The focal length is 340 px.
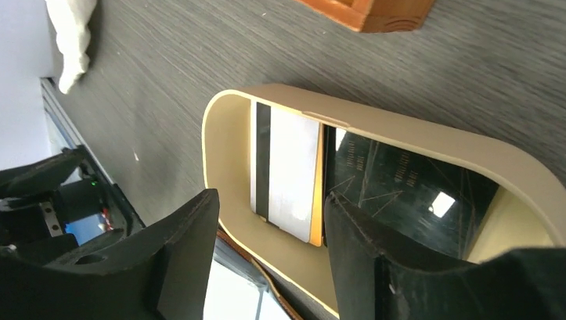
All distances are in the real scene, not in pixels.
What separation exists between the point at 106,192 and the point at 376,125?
0.508 m

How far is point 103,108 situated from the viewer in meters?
0.461

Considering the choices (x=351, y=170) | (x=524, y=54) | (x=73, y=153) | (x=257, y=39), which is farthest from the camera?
(x=73, y=153)

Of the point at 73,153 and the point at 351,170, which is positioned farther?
the point at 73,153

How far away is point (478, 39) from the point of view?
0.134 metres

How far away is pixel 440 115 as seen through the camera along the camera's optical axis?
0.152 meters

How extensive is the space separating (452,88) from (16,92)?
2.639 feet

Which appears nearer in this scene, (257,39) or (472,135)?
(472,135)

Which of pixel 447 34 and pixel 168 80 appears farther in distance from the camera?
pixel 168 80

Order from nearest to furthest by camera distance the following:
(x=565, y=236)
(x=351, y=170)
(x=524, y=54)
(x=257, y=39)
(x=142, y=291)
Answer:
(x=142, y=291)
(x=565, y=236)
(x=524, y=54)
(x=351, y=170)
(x=257, y=39)

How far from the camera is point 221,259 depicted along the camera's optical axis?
29.6cm

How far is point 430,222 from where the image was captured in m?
0.154

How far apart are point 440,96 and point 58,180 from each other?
0.335 metres

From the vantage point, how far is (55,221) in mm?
332

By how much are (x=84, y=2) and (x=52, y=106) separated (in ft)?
1.300

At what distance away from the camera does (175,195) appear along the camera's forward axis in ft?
1.213

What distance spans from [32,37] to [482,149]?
77.2cm

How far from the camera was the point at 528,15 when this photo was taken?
4.76 inches

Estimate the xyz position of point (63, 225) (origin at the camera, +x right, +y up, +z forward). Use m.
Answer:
(-0.226, -0.068, 0.342)

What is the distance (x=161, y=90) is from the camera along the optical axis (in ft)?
1.076

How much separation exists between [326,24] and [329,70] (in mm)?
24

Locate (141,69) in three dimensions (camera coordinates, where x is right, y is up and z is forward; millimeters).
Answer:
(-147, 94, 347)

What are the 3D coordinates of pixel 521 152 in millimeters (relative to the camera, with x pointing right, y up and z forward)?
(87, 3, 124)
